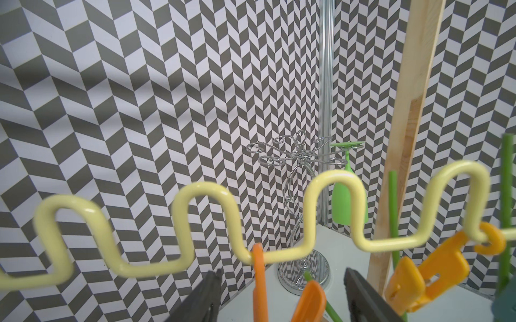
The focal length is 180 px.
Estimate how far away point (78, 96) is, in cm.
22.4
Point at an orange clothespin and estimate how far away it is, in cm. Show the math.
Position in the image: (310, 306)
Opposite edges: (299, 300), (324, 310)
Span in the image = sqrt((324 - 299)^2 + (310 - 300)^2) = 27 px
Real span ≈ 1.2 cm
Depth = focal length * real span / span in the image = 180 * 1.2 / 27 = 8.0 cm
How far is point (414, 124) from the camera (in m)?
0.171
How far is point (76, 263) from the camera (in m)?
0.250
